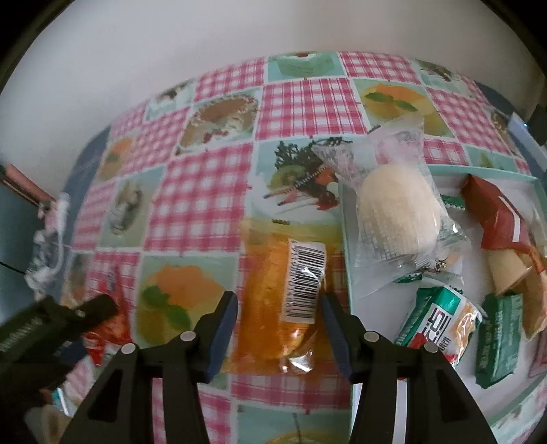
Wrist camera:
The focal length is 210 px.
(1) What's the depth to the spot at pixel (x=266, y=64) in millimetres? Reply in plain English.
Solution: The image puts the spot at pixel (x=266, y=64) at a depth of 250 mm.
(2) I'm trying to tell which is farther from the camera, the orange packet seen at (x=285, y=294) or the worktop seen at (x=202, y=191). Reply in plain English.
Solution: In this photo, of the orange packet seen at (x=285, y=294) and the worktop seen at (x=202, y=191), the more distant one is the worktop.
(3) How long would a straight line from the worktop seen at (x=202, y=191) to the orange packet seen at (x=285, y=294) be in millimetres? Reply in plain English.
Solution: The orange packet seen at (x=285, y=294) lies at a distance from the worktop seen at (x=202, y=191) of about 148 mm.
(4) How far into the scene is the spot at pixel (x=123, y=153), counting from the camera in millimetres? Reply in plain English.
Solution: The image puts the spot at pixel (x=123, y=153) at a depth of 293 mm.
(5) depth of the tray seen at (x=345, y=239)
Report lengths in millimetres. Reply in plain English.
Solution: The image puts the tray seen at (x=345, y=239) at a depth of 127 mm.
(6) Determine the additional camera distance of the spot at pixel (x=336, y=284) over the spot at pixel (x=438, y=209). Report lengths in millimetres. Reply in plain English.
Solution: The offset in depth of the spot at pixel (x=336, y=284) relative to the spot at pixel (x=438, y=209) is 50 mm.
